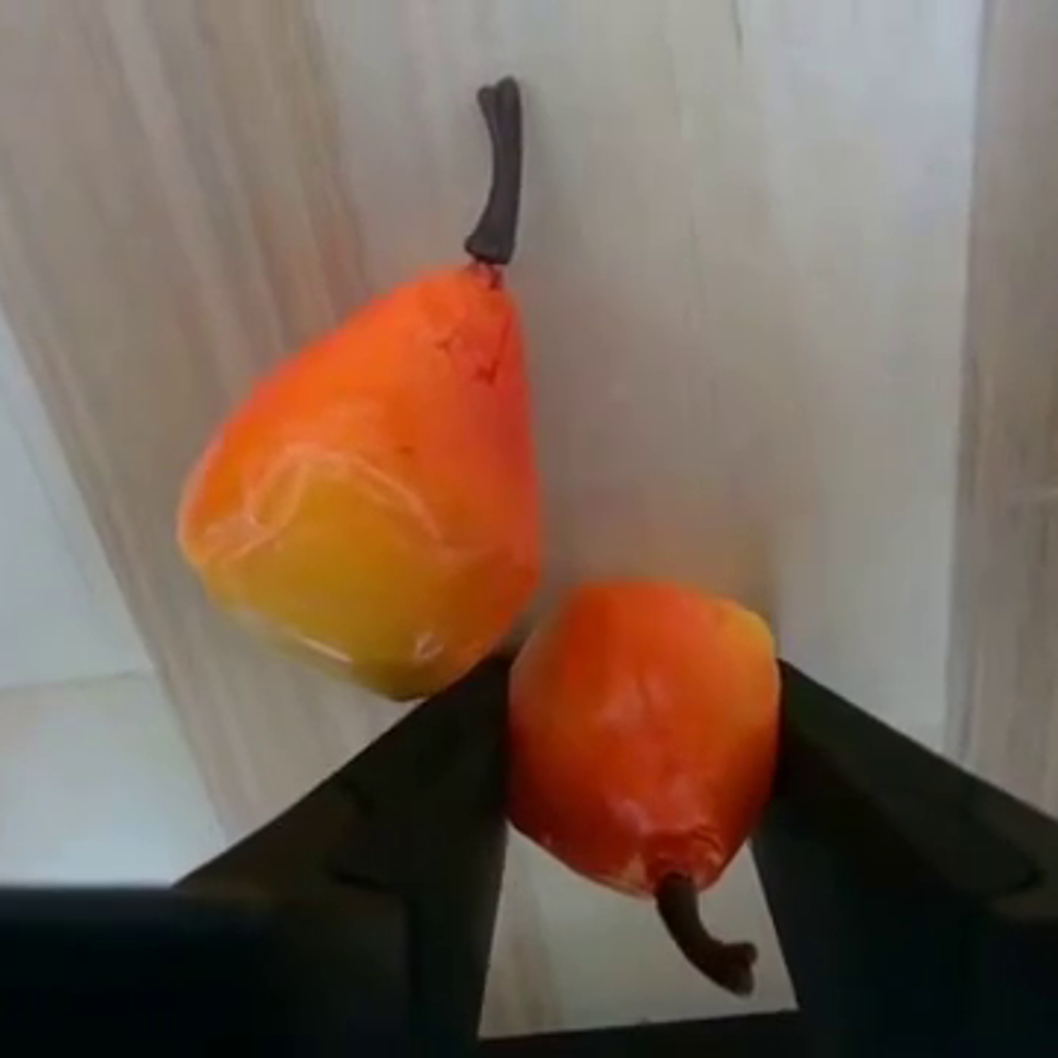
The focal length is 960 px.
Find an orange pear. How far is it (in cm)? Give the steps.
Pixel: (645, 730)
Opposite edges: (509, 768), (769, 795)
Apparent size = sqrt((769 - 509)^2 + (795 - 768)^2) = 261 px
Physical size ≈ 2.3 cm
Depth = focal length * physical size / apparent size = 960 * 2.3 / 261 = 8.5 cm
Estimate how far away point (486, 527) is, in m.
0.072
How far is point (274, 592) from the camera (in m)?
0.070
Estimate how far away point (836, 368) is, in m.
0.091
